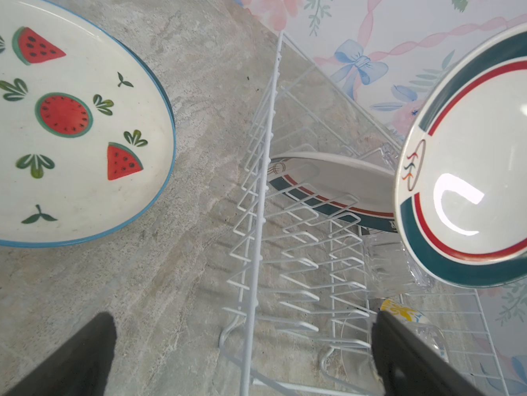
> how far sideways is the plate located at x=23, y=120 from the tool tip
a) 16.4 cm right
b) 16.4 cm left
b
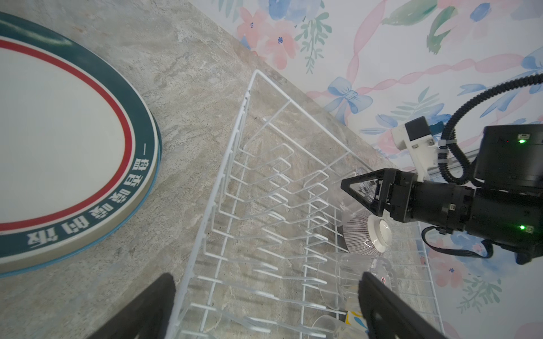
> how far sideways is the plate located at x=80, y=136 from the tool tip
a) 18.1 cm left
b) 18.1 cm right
a
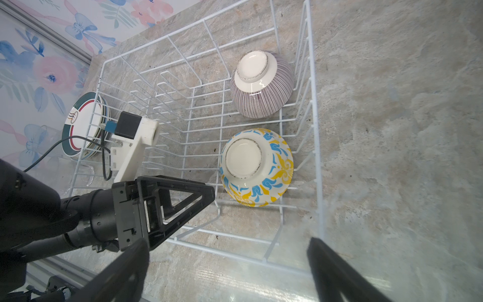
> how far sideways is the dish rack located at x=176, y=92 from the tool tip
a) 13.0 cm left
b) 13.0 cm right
a
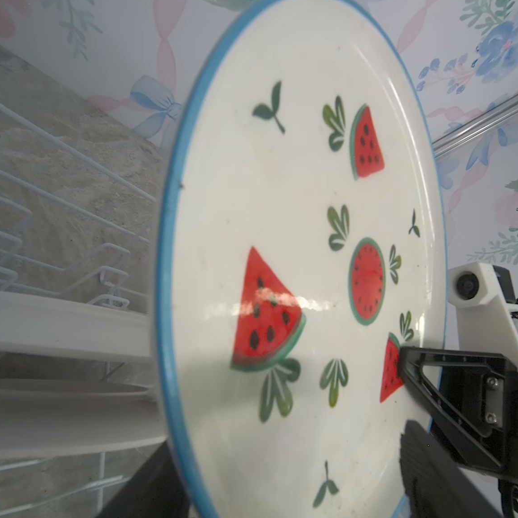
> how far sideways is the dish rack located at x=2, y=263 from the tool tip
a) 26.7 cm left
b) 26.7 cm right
a
